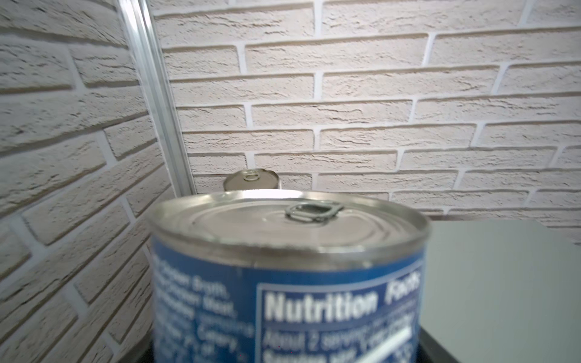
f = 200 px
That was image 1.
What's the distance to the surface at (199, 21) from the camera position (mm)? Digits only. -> 349
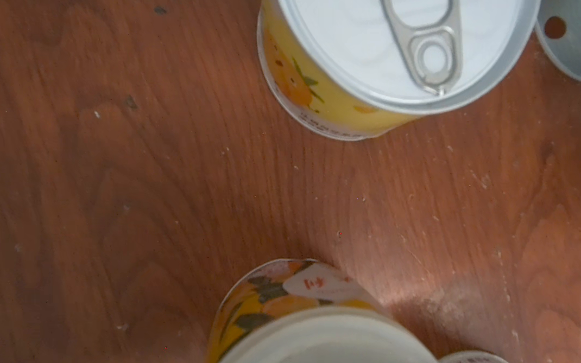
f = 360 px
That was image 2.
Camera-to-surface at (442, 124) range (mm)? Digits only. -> 159
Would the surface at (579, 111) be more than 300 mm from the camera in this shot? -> No
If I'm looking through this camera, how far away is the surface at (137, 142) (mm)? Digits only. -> 145
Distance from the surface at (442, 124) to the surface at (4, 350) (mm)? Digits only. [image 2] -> 189
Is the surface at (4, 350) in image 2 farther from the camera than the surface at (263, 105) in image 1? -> No
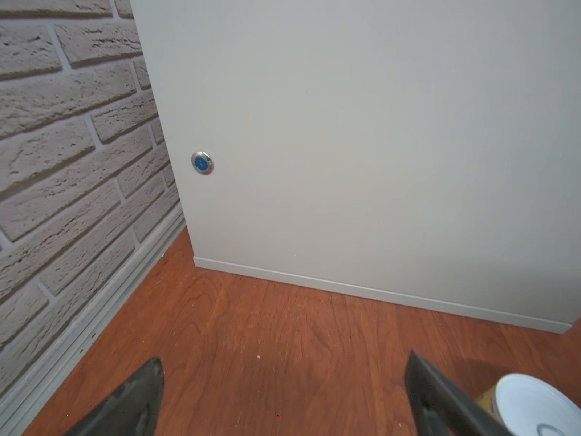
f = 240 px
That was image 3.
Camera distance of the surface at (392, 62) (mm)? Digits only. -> 205
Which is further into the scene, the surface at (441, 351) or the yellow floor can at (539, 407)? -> surface at (441, 351)
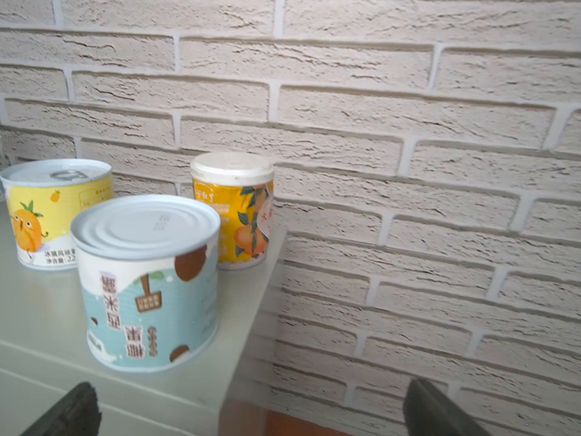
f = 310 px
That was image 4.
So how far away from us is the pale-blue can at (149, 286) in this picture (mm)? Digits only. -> 133
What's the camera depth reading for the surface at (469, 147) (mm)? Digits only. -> 396
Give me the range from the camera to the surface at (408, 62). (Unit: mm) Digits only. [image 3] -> 202
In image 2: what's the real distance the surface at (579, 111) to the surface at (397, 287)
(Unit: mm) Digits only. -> 123
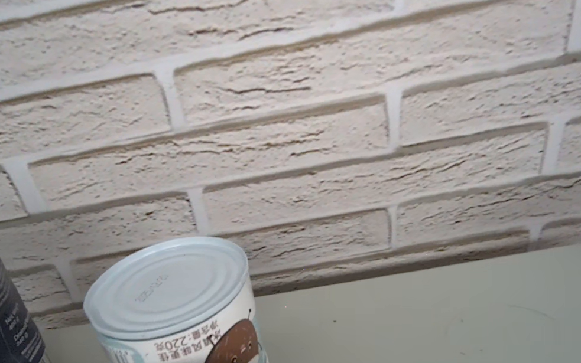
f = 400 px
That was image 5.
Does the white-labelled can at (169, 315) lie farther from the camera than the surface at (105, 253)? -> No
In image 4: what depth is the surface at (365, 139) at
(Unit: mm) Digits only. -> 408
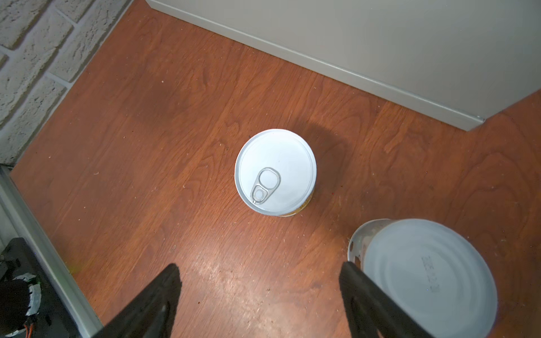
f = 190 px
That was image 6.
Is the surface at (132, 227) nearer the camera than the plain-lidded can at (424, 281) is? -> No
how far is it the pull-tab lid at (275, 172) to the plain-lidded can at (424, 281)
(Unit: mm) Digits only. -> 127
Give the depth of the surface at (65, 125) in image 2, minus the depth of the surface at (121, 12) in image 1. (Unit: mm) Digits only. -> -181
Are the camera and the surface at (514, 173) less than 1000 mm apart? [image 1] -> Yes
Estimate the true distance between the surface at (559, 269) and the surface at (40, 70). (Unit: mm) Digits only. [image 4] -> 757
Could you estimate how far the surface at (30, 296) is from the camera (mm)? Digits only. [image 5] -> 380
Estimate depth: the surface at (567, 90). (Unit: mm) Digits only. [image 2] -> 167
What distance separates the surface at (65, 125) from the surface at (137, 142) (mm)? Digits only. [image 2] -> 25
